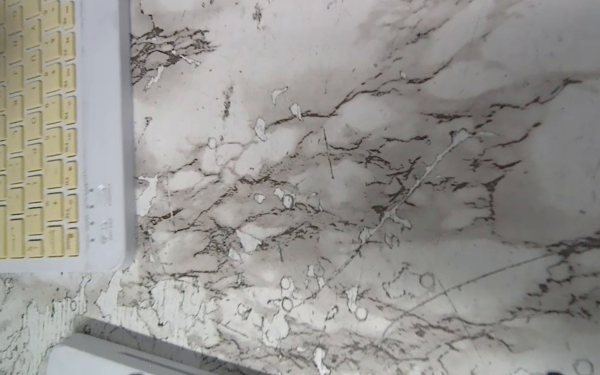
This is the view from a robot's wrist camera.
which is deeper the spot at (517, 76) or the spot at (123, 296)
Options: the spot at (517, 76) | the spot at (123, 296)
the spot at (123, 296)

From the camera, how far is the spot at (460, 165)?
Options: 13.8 centimeters | 28.9 centimeters
13.8 centimeters

I'd like the distance from the camera to the spot at (208, 280).
Options: 46.7 centimeters | 12.3 centimeters | 19.2 centimeters | 29.9 centimeters
19.2 centimeters

From where this photo was taken, how far away is the spot at (113, 264)?
Options: 36.1 centimeters | 21.9 centimeters
21.9 centimeters

is the spot at (281, 104) further away than 10 centimeters from cam
Options: No | Yes
Yes

